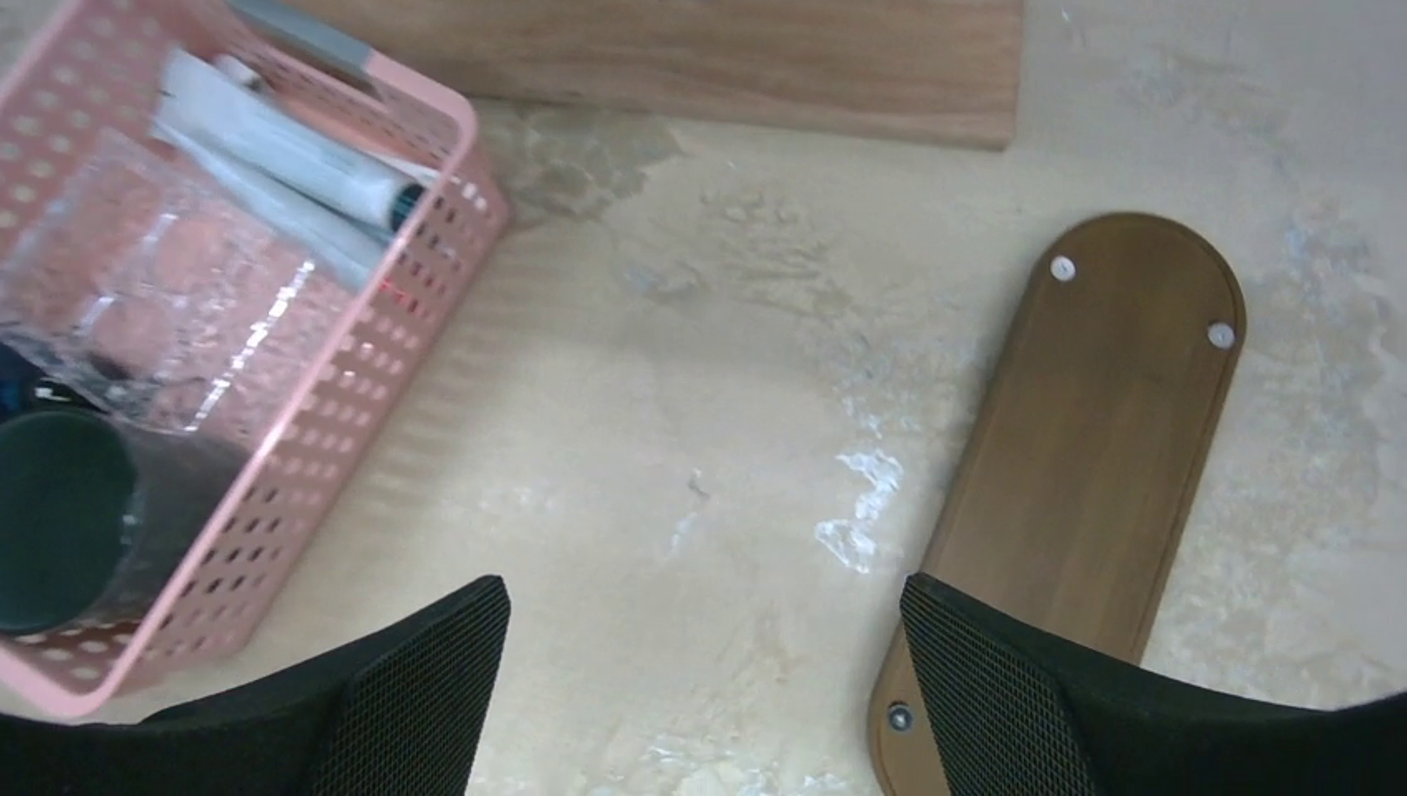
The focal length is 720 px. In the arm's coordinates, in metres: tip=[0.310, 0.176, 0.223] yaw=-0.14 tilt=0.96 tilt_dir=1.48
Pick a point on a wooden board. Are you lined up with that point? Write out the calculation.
Wooden board: at (1057, 534)
Spot straight below the gripper: (736, 578)
Offset right in the image ≈ 0.146 m
Offset up in the image ≈ 0.019 m
Image right, in the arm's axes = (cos(yaw), sin(yaw)) = (cos(-0.14), sin(-0.14)) = (0.990, -0.140)
Image up, in the arm's axes = (-sin(yaw), cos(yaw)) = (0.140, 0.990)
Move = offset right × image right + offset up × image up = 0.146 × (0.990, -0.140) + 0.019 × (0.140, 0.990) = (0.147, -0.002) m
Target = tip + move = (0.310, 0.176) + (0.147, -0.002) = (0.457, 0.174) m
Length of the move = √(0.147² + (-0.002)²) = 0.147 m
Lined up (within 0.02 m)? 0.147 ≥ 0.02, so no
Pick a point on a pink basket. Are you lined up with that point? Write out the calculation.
Pink basket: at (80, 87)
Spot straight below the gripper: (736, 578)
Offset right in the image ≈ -0.317 m
Offset up in the image ≈ 0.235 m
Image right, in the arm's axes = (cos(yaw), sin(yaw)) = (cos(-0.14), sin(-0.14)) = (0.990, -0.140)
Image up, in the arm's axes = (-sin(yaw), cos(yaw)) = (0.140, 0.990)
Move = offset right × image right + offset up × image up = -0.317 × (0.990, -0.140) + 0.235 × (0.140, 0.990) = (-0.281, 0.277) m
Target = tip + move = (0.310, 0.176) + (-0.281, 0.277) = (0.029, 0.453) m
Length of the move = √((-0.281)² + 0.277²) = 0.395 m
Lined up (within 0.02 m)? 0.395 ≥ 0.02, so no
